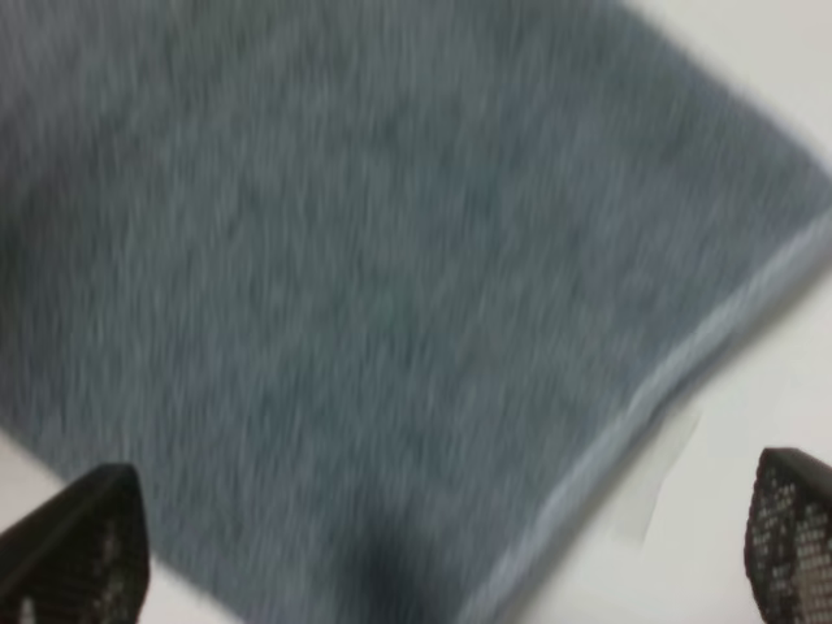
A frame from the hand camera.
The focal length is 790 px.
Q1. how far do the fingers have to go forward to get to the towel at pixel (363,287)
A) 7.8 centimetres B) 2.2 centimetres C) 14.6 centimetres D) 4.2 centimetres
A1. A) 7.8 centimetres

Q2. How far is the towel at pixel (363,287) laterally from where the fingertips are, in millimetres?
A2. left: 13 millimetres

